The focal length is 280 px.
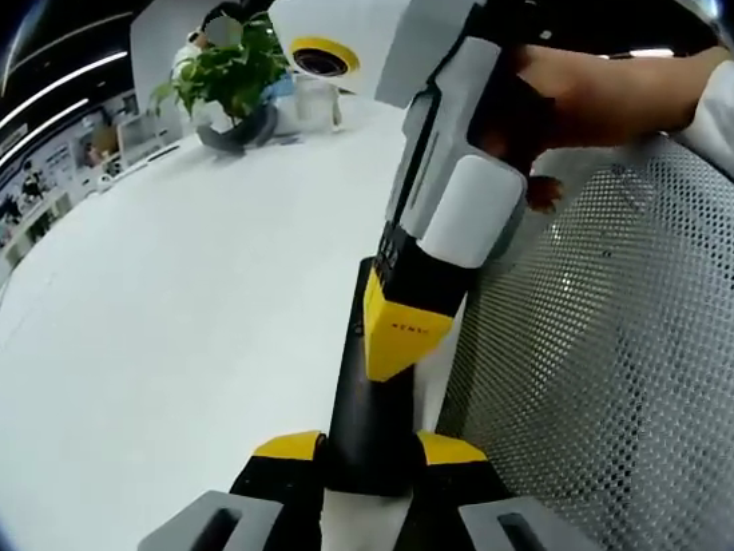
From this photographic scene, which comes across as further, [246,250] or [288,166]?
[288,166]

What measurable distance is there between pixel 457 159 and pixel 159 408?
0.20 meters

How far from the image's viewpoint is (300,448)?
95 mm

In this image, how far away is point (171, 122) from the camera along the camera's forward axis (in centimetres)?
194.7

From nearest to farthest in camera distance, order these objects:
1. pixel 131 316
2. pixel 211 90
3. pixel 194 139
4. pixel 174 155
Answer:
pixel 131 316, pixel 211 90, pixel 174 155, pixel 194 139

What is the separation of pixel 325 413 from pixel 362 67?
15.6 centimetres

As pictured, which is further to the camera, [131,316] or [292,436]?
[131,316]

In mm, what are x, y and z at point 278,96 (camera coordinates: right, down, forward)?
(-193, -391, 507)

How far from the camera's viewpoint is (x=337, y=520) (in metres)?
0.09

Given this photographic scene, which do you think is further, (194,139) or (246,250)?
(194,139)

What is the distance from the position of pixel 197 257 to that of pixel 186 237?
54mm

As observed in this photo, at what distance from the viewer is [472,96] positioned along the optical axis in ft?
0.18

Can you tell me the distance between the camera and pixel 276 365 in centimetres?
15.3

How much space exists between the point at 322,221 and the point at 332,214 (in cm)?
1.5

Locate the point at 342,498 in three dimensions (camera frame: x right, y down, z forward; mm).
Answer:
(-11, 99, 97)

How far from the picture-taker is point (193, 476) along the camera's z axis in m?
0.10

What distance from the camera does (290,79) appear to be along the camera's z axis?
0.48 metres

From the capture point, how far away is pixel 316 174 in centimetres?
36.5

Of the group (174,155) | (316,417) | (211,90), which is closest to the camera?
(316,417)

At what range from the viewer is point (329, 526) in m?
0.09

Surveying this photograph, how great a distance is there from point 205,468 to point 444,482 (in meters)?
0.12

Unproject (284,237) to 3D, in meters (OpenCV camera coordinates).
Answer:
(-0.076, -0.035, 0.251)
